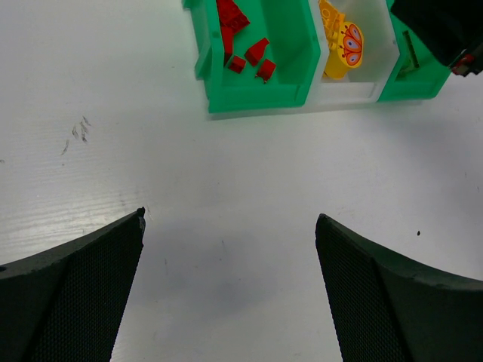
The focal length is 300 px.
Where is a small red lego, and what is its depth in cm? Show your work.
Position in the image: (266, 72)
Opposite edges: (262, 77), (271, 62)
Apparent size = √((271 - 262)² + (77 - 62)²) = 17 px
Actual size ≈ 2.1 cm
Depth = focal length × actual size / apparent size = 300 × 2.1 / 17 = 37.1 cm
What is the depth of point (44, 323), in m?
0.075
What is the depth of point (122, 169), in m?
0.301
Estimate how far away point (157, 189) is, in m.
0.310
